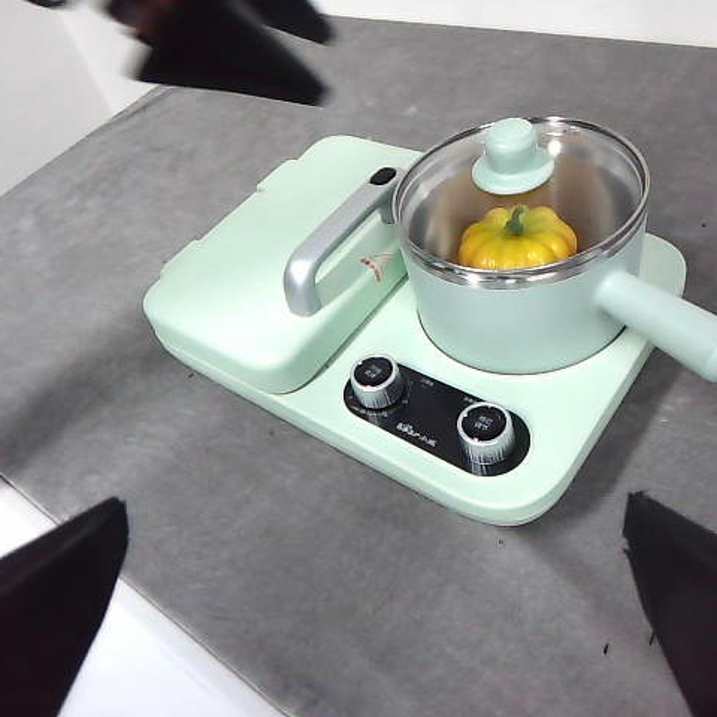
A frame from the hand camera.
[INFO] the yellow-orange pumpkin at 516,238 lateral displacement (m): 0.095 to the right
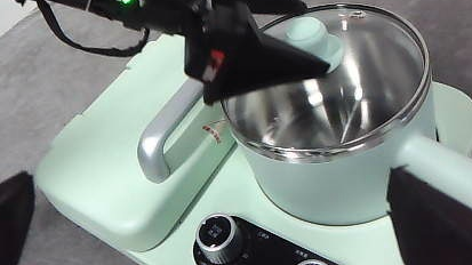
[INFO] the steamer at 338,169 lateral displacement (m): 0.085 to the right
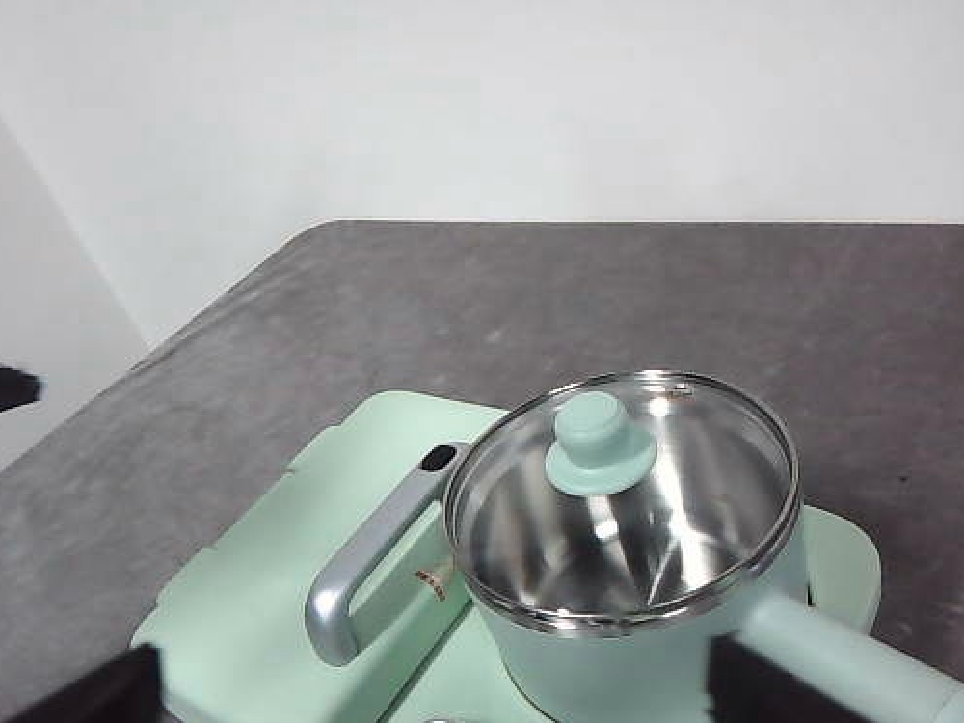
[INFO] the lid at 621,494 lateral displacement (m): 0.078 to the right
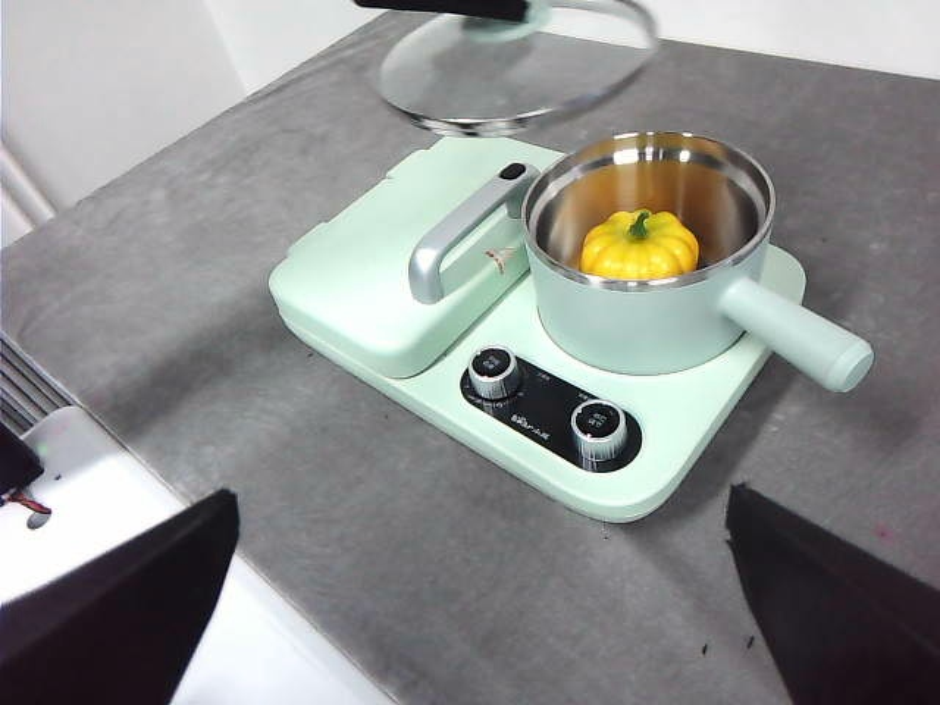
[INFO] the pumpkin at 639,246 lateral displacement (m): 0.107 to the right
